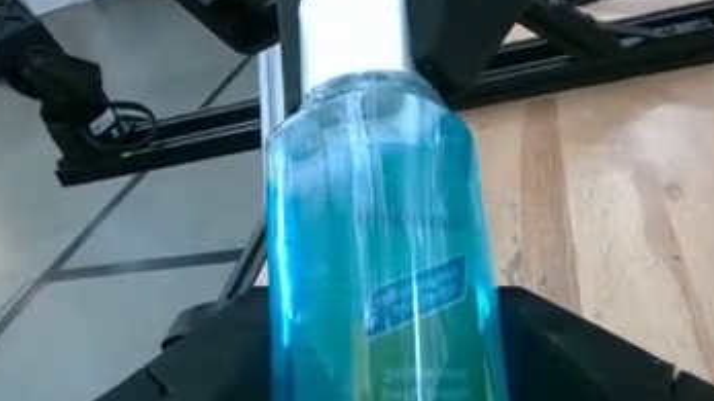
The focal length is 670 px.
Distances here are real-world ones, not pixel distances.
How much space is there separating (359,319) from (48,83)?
1.887ft

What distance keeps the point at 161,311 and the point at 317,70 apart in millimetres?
1901

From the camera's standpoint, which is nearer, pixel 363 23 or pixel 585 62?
pixel 363 23

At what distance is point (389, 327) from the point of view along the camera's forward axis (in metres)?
0.089

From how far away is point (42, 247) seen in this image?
2.511 meters

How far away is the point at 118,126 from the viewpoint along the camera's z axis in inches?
25.04

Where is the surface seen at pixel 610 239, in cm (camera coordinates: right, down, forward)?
(12.8, 2.0, 34.5)

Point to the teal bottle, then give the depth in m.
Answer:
(377, 270), 0.091 m

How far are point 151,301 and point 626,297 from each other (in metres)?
1.839

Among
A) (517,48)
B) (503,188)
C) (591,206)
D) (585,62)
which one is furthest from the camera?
(517,48)

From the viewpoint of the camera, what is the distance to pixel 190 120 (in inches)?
24.80

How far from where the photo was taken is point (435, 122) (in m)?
0.102

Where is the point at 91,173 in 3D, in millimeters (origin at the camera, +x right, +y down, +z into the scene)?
(-256, -26, 624)

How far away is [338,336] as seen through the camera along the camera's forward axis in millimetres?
90

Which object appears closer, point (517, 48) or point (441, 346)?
point (441, 346)

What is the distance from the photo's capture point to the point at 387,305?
90mm

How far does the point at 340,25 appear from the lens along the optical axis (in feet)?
0.356

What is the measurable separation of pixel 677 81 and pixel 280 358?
448mm
